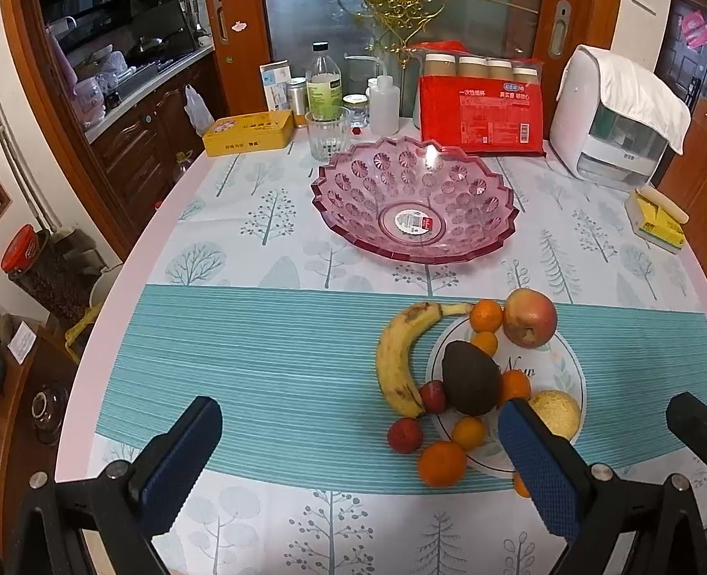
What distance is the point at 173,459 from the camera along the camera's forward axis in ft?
0.24

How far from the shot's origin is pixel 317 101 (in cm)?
60.4

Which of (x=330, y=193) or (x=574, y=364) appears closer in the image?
(x=574, y=364)

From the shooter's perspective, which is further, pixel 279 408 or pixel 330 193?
pixel 330 193

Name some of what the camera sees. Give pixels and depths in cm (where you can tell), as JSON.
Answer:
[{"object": "red package", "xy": [481, 112], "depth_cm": 51.9}, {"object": "yellow tin", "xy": [248, 131], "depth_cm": 59.3}, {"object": "glass", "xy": [327, 131]}, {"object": "white appliance", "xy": [620, 121]}]

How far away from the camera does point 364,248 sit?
354 millimetres

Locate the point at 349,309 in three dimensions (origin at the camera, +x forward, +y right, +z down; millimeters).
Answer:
(389, -5, 26)

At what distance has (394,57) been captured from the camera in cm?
61.4

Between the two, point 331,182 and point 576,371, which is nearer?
point 576,371

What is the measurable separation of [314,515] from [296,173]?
1.726ft

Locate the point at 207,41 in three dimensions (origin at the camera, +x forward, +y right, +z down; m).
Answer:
(1.602, -0.979, -1.683)

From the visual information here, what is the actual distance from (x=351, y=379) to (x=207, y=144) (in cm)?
57.8

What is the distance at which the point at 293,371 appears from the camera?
0.34 metres

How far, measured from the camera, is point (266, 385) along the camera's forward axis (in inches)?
13.16

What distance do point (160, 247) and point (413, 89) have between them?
0.64 metres

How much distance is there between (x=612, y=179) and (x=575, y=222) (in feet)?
0.80

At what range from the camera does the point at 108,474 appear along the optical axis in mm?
58

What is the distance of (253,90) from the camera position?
677 millimetres
